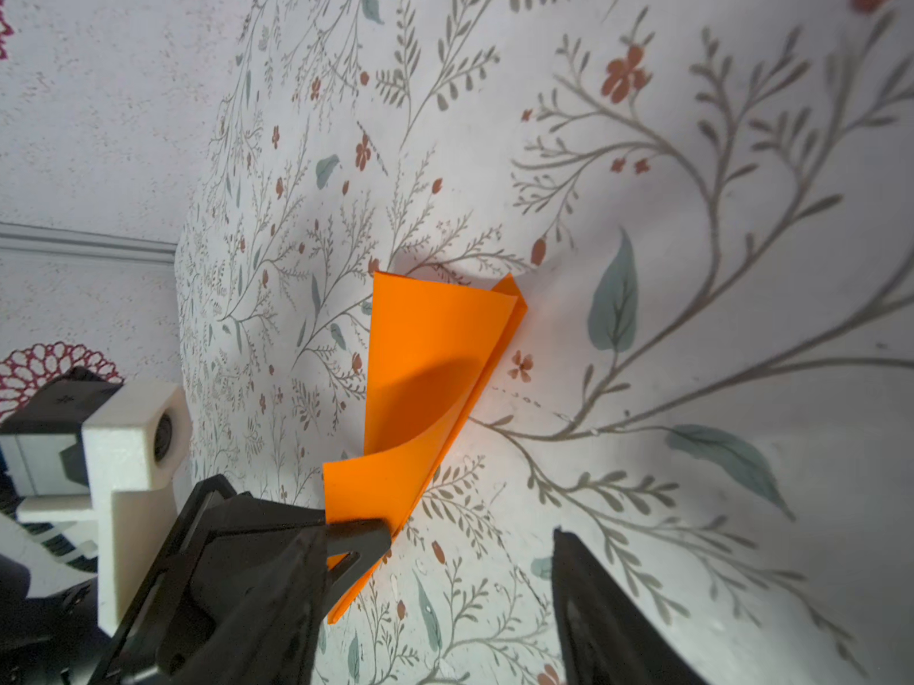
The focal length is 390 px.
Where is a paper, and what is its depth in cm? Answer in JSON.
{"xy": [443, 328], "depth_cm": 15.7}
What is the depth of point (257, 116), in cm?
34.2
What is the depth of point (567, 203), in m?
0.12
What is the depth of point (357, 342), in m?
0.22
